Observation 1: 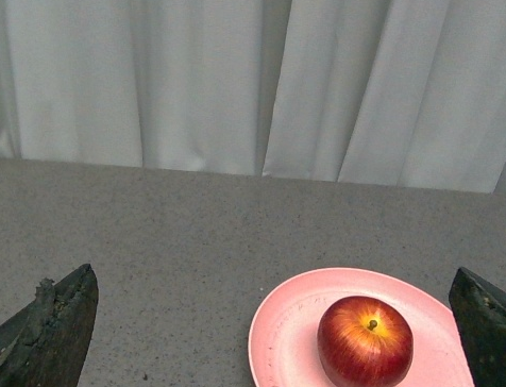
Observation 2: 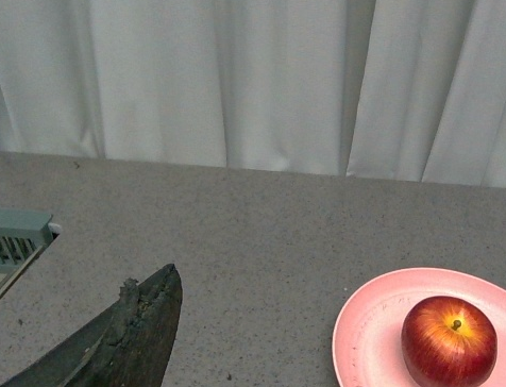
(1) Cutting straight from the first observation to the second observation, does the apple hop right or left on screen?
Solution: right
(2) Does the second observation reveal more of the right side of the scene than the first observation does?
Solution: no
